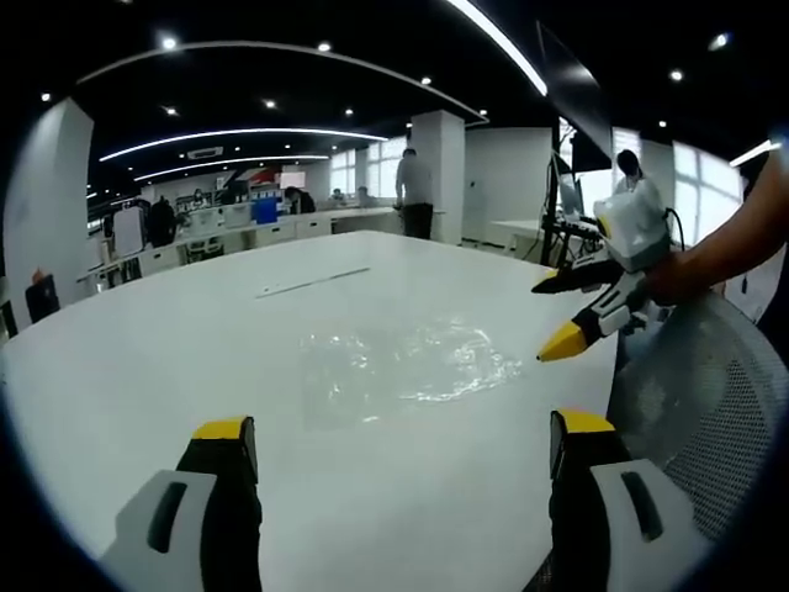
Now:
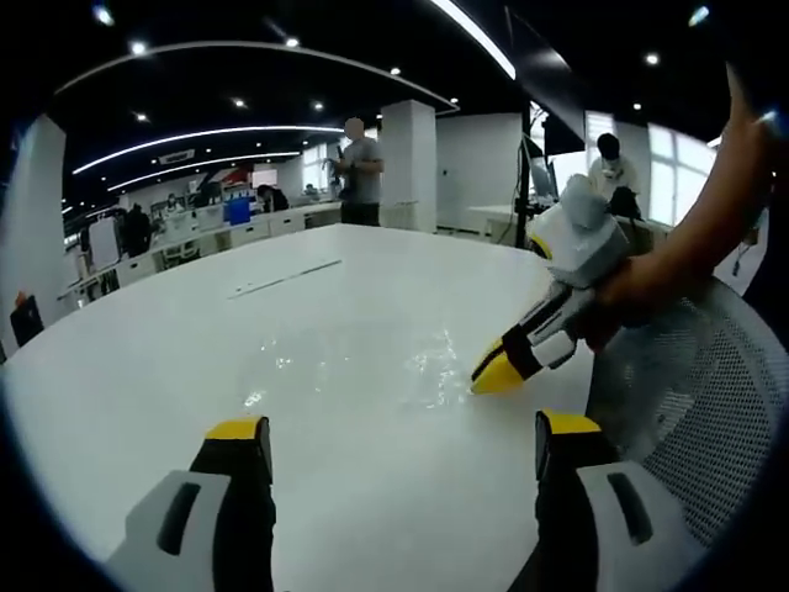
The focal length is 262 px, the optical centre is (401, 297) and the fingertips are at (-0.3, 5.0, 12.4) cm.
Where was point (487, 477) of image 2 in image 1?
[503, 481]
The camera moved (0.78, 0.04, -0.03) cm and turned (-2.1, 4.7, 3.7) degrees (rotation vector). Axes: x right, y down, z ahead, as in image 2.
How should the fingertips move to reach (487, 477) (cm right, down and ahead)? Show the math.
In image 1: (503, 481)
Lens distortion: too large to triangulate
Depth ≈ 15.0 cm
Right of the camera ≈ 6.3 cm
Down from the camera ≈ 13.2 cm
From the fingertips = (right, down, depth) - fingertips = (6.3, 13.2, 15.0) - (-0.3, 5.0, 12.4) = (6.6, 8.2, 2.6) cm
Between the fingers? no
